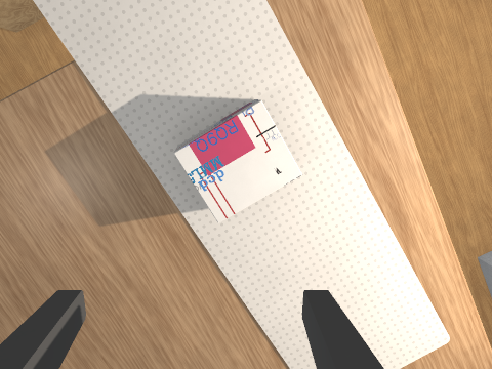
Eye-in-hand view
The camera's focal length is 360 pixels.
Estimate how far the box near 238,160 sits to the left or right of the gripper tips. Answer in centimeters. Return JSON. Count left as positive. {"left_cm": -2.2}
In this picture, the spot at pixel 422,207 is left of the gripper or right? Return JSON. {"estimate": "right"}
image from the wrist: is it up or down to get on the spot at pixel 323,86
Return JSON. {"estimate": "up"}
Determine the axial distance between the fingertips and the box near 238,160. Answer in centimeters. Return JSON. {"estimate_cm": 26.3}
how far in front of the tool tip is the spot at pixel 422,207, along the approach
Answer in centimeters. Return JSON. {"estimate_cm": 33.0}
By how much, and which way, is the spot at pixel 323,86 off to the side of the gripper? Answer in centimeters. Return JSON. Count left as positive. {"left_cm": -12.0}
